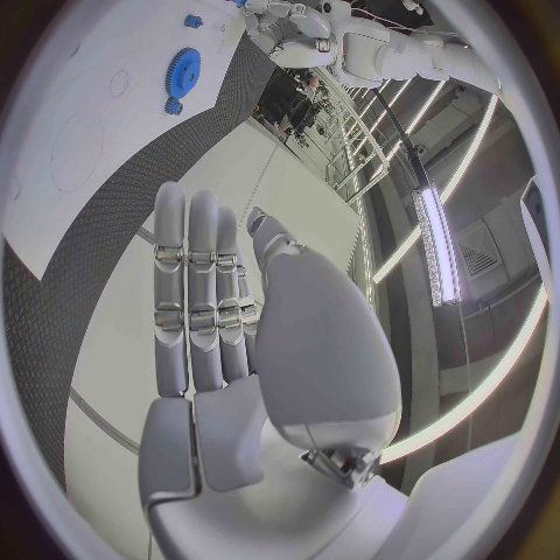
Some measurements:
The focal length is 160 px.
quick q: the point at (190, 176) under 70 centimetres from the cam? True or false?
False.

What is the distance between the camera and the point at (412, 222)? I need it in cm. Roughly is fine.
Estimated at 203 centimetres.

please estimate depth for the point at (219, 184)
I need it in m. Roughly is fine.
The camera is 1.04 metres from the point at (219, 184).

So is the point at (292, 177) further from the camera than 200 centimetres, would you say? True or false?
False.

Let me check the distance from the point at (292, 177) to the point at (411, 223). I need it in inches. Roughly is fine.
Roughly 93 inches.

